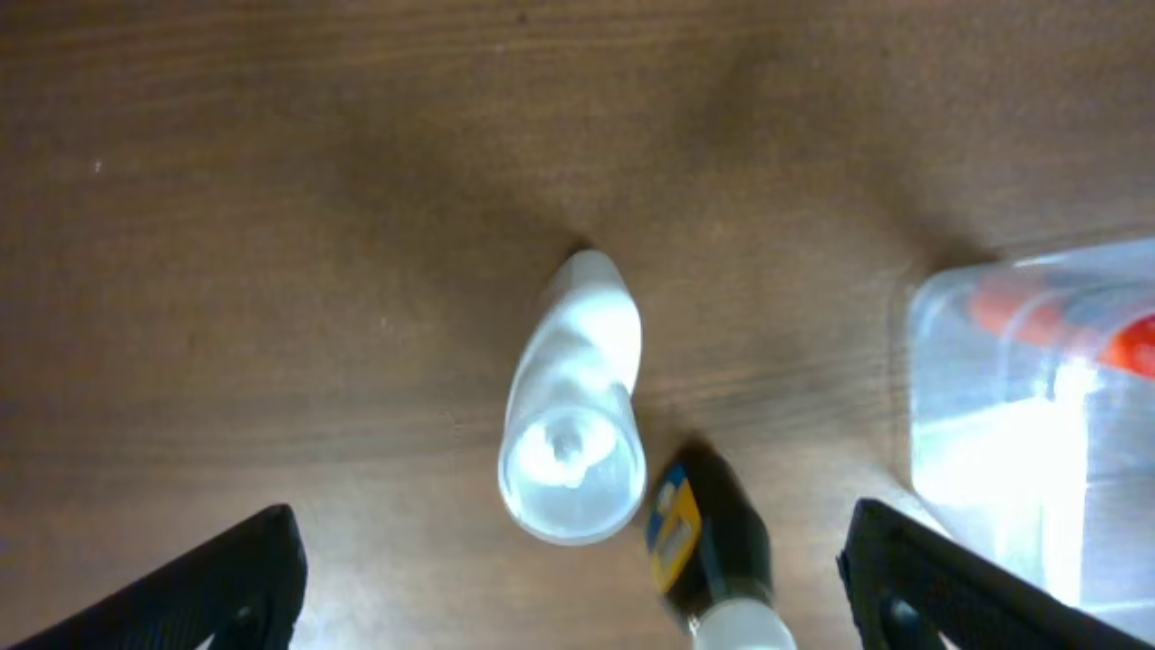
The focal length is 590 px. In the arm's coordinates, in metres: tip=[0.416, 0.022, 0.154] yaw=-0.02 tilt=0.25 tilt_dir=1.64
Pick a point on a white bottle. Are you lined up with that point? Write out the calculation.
White bottle: at (571, 463)
Going straight down, the gripper lands at: (577, 477)
Offset right in the image ≈ -0.001 m
Offset up in the image ≈ 0.003 m
Image right, in the arm's axes = (cos(yaw), sin(yaw)) = (cos(-0.02), sin(-0.02)) = (1.000, -0.020)
Image up, in the arm's axes = (-sin(yaw), cos(yaw)) = (0.020, 1.000)
Move = offset right × image right + offset up × image up = -0.001 × (1.000, -0.020) + 0.003 × (0.020, 1.000) = (-0.001, 0.003) m
Goal = tip + move = (0.416, 0.022) + (-0.001, 0.003) = (0.415, 0.025) m
Length of the move = √((-0.001)² + 0.003²) = 0.003 m
Lined up (within 0.02 m)? 0.003 < 0.02, so yes
